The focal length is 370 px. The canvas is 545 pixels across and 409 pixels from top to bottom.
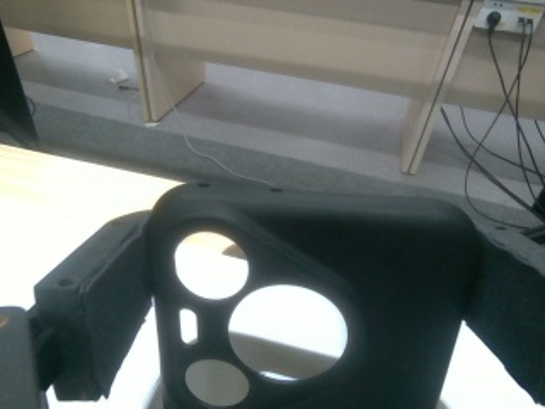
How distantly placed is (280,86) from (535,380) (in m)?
2.227

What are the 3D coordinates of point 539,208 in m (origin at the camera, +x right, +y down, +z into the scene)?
(0.842, 0.014, 1.174)

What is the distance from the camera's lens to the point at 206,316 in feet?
0.289

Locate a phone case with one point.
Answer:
(315, 299)

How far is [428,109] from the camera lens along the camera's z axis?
1.409m

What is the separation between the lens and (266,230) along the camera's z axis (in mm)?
80

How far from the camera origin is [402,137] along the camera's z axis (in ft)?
5.888

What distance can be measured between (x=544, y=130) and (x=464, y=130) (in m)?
0.389

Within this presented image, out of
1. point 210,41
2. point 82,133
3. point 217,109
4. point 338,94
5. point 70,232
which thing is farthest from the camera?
point 338,94

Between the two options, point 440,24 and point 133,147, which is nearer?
point 440,24

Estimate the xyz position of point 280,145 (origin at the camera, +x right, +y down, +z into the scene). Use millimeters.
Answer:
(34, -264, 1671)

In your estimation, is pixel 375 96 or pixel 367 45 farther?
pixel 375 96

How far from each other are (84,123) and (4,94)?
0.466 metres

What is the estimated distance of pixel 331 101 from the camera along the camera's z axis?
81.82 inches

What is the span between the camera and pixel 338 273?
0.272 ft

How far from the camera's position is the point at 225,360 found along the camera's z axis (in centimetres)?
9.1

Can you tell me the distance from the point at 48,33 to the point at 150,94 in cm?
49.6

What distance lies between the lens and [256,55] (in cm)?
144.7
